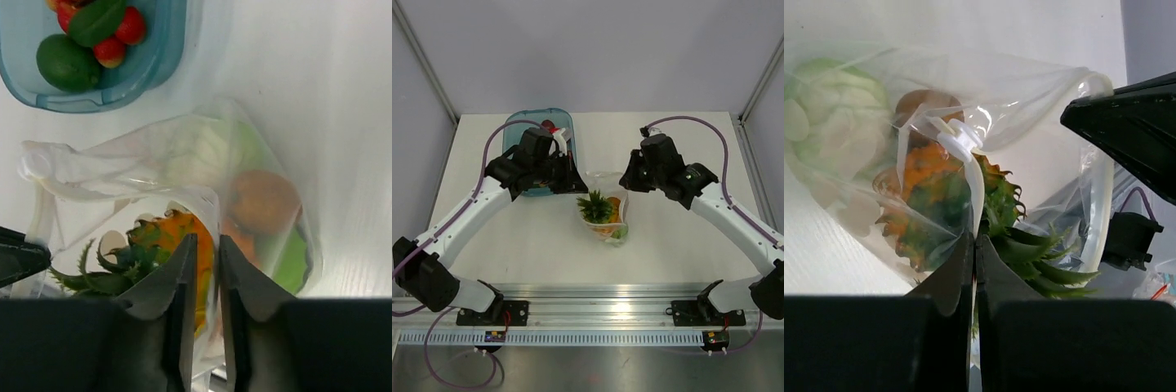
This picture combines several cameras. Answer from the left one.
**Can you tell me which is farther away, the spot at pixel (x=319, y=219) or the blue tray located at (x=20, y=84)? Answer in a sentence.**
In this photo, of the spot at pixel (x=319, y=219) and the blue tray located at (x=20, y=84), the more distant one is the blue tray located at (x=20, y=84).

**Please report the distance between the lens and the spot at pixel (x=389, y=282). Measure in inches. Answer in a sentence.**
The z-distance from the camera to the spot at pixel (x=389, y=282) is 12.1 inches.

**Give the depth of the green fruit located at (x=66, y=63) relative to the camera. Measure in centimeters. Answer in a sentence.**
Relative to the camera, the green fruit located at (x=66, y=63) sits at a depth of 40.0 centimeters.

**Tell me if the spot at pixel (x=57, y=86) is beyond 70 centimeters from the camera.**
Nope.

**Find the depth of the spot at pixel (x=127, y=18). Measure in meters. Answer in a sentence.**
Along the camera's viewing axis, the spot at pixel (x=127, y=18) is 0.385 meters out.

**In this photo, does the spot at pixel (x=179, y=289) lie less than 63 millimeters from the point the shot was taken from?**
Nope.

